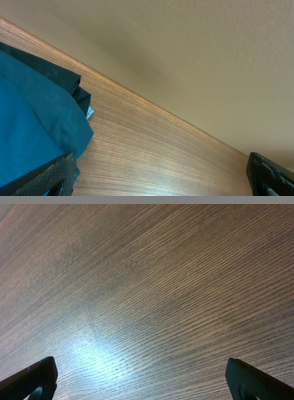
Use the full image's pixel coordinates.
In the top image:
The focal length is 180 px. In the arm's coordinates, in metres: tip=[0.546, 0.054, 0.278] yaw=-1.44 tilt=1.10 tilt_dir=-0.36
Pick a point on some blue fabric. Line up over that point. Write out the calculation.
Blue fabric: at (27, 119)
Spot straight below the gripper: (40, 173)
Gap right in the picture ≈ -0.052 m
Gap up in the picture ≈ 0.048 m
Picture right, in the arm's axes = (cos(yaw), sin(yaw)) = (cos(-1.44), sin(-1.44)) = (0.130, -0.991)
Picture up, in the arm's axes = (-sin(yaw), cos(yaw)) = (0.991, 0.130)
Move = gap right · picture right + gap up · picture up = -0.052 · (0.130, -0.991) + 0.048 · (0.991, 0.130) = (0.041, 0.058) m
Goal = tip + move = (0.546, 0.054) + (0.041, 0.058) = (0.587, 0.112) m
Distance to move = √(0.041² + 0.058²) = 0.071 m
Lined up already (within 0.02 m)? 0.071 ≥ 0.02, so no
